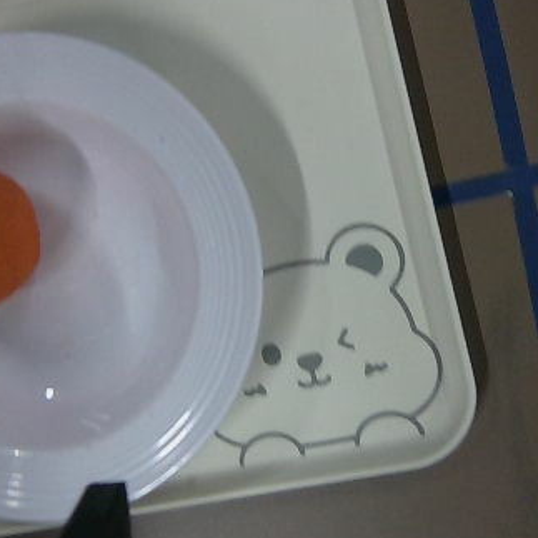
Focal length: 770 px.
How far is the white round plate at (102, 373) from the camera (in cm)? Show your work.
Physical span ≈ 23.5 cm
Opposite edges: (34, 34), (34, 520)
Span in the image = 520 - 34 = 486 px
Distance = focal length * physical span / span in the image = 770 * 23.5 / 486 = 37.2 cm
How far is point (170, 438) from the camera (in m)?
0.367
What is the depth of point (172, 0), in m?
0.361
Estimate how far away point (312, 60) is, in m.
0.351
